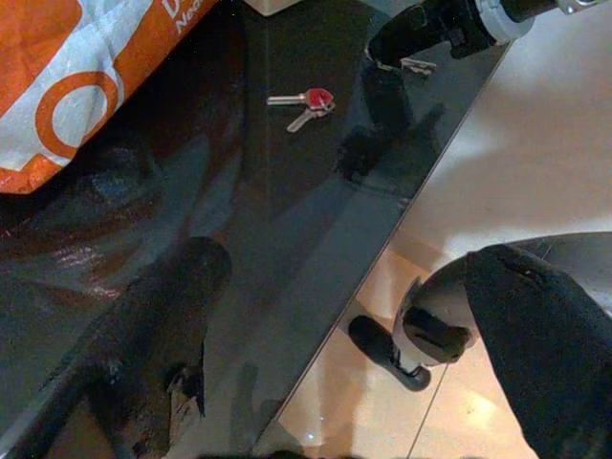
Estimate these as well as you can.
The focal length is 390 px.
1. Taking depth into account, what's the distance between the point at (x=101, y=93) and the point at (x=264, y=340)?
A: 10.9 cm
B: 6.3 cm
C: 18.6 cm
C: 18.6 cm
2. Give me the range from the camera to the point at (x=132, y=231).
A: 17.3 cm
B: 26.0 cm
B: 26.0 cm
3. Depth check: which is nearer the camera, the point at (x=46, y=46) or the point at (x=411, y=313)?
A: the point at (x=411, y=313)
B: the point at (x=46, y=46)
B: the point at (x=46, y=46)
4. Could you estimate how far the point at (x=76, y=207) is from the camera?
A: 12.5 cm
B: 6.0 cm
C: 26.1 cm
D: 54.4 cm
C: 26.1 cm
